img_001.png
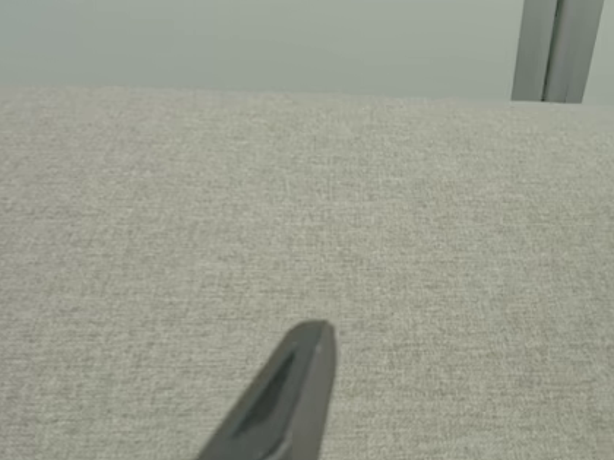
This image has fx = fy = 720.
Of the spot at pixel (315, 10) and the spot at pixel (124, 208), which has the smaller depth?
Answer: spot at pixel (124, 208)
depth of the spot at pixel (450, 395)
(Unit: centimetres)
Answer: 20.2
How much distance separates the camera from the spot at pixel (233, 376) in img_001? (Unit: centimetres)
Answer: 21.4
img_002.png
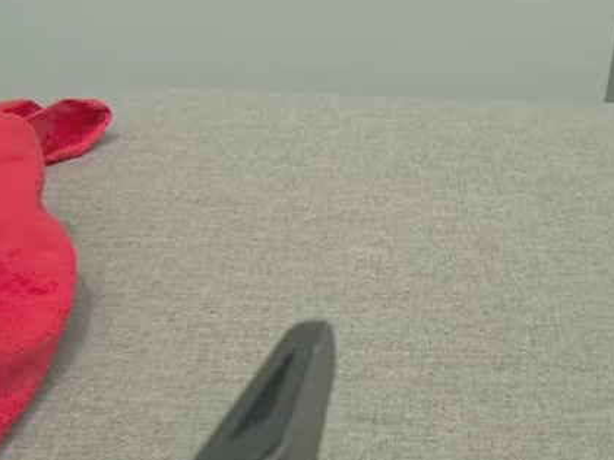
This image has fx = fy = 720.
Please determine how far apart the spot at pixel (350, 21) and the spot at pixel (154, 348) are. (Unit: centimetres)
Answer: 50.6
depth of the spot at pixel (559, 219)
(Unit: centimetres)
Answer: 28.0
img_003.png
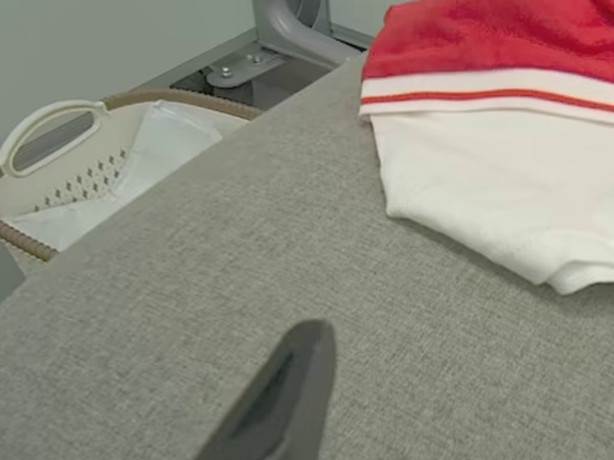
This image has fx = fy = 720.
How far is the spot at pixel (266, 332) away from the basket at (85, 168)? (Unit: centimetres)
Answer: 56.2
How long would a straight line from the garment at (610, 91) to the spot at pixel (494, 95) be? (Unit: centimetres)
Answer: 4.3
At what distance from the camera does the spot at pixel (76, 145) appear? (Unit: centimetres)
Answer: 72.3
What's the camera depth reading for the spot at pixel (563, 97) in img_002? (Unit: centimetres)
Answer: 68.6
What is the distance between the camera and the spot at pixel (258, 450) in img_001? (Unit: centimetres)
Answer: 8.0
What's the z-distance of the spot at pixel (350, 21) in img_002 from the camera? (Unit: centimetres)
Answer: 68.1
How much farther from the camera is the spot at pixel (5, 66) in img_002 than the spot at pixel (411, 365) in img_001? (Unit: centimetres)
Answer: 53.6
